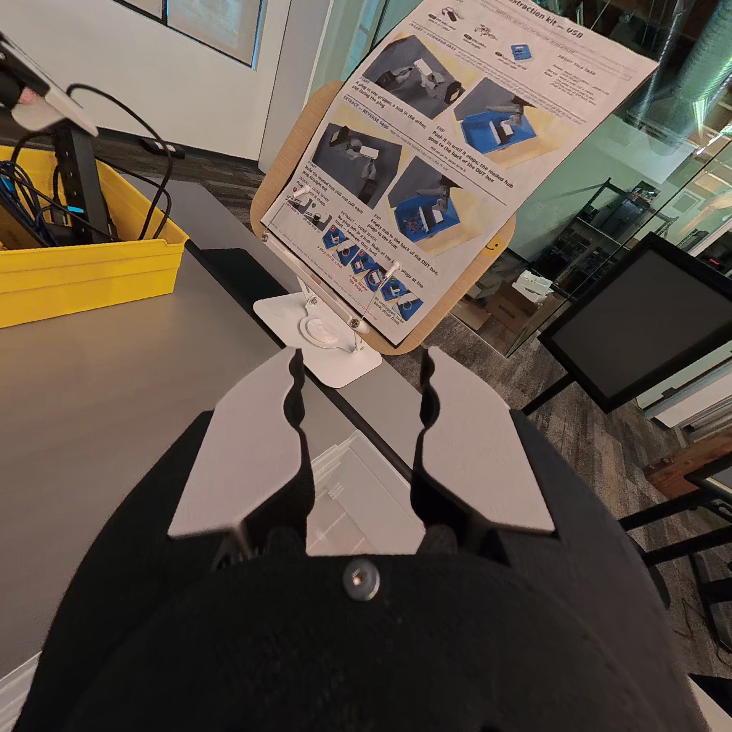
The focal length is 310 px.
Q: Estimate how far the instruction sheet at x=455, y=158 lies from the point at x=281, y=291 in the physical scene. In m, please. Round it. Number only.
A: 0.39
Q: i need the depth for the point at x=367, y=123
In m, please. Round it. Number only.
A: 0.39
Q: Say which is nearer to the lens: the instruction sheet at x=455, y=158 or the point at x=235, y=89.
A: instruction sheet at x=455, y=158
